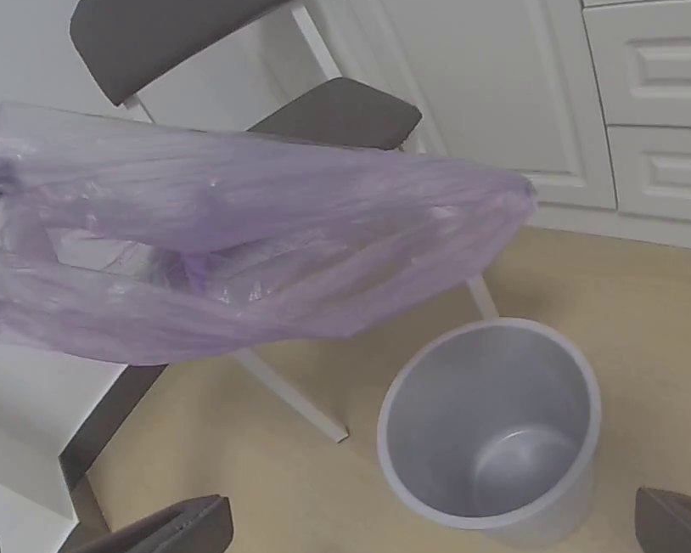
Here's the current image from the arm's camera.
how far away is point (625, 48) from the camera in this shot
Answer:
18.3 in
Which one is more distant from the lens: point (323, 505) or point (84, 392)?
Answer:
point (84, 392)
Which is the more faraway one, point (499, 146) or point (611, 311)?
Answer:
point (499, 146)
I want to know how far point (103, 105) is from the camera.
Answer:
39.4 in
Looking at this photo, what's the depth of point (395, 440)?
Answer:
17.9 in
Let me check the distance from point (611, 311) to point (625, 48).
Answer:
16.4 in
